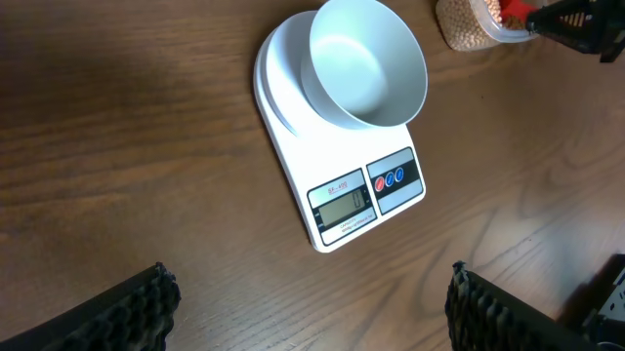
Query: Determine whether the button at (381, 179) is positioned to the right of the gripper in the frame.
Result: Yep.
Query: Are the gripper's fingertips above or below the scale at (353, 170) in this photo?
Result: Below.
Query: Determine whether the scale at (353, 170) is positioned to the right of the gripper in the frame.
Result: Yep.
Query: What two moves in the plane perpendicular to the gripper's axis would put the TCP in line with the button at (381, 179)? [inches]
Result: 2.7 inches to the right; 3.0 inches down.
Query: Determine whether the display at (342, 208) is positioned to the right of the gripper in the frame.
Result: Yep.
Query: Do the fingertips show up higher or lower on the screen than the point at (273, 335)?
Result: Higher.
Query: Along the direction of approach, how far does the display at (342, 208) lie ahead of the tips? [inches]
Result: 7.5 inches.
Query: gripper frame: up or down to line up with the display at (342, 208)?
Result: Down.
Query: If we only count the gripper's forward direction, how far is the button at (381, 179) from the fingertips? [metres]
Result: 0.225 metres.
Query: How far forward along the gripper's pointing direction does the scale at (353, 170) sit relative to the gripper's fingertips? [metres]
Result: 0.214 metres.
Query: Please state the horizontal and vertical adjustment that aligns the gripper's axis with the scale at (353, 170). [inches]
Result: 1.5 inches to the right; 2.4 inches down.
